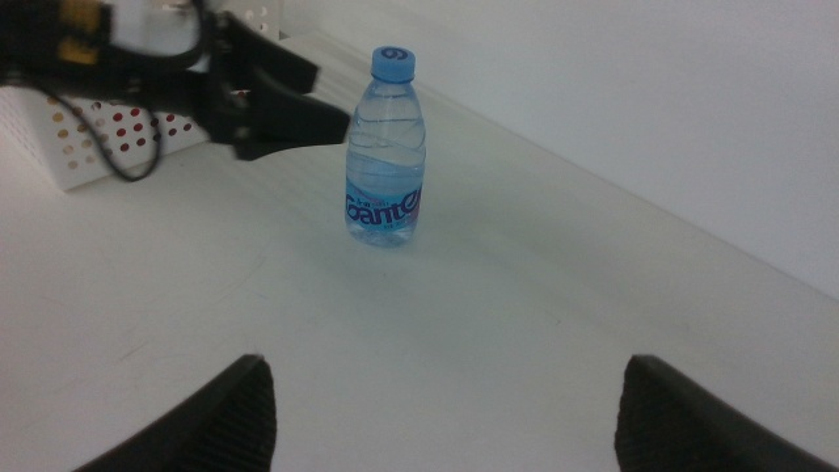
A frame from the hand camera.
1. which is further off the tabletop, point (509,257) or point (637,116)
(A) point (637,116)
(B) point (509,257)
(A)
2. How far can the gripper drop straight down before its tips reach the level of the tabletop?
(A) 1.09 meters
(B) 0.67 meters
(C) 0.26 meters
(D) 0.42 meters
(C)
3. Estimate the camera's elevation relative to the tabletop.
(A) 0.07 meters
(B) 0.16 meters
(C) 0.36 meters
(C)
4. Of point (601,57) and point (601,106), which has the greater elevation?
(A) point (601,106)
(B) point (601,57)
(B)
